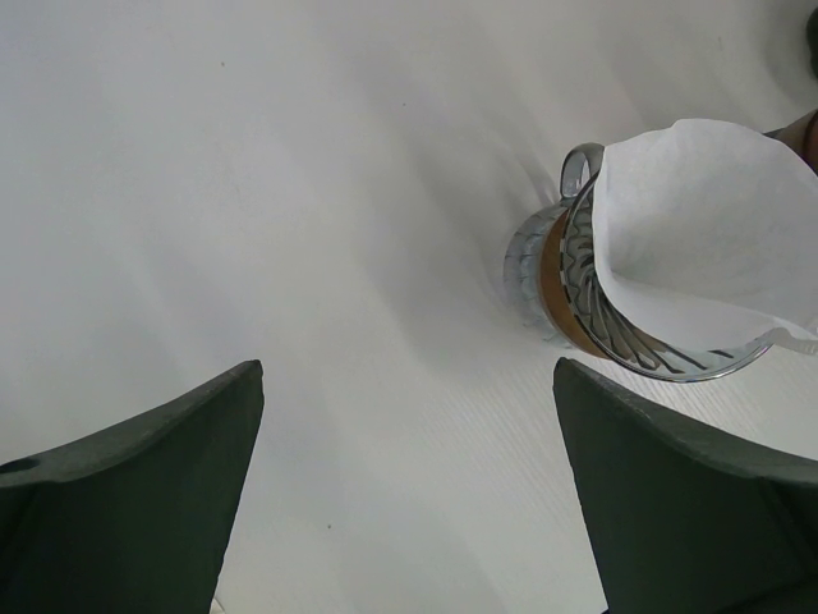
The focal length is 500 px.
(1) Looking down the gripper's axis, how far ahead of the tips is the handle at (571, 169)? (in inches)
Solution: Roughly 9.0 inches
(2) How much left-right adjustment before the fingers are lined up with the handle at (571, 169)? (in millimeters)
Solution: Right 119 millimeters
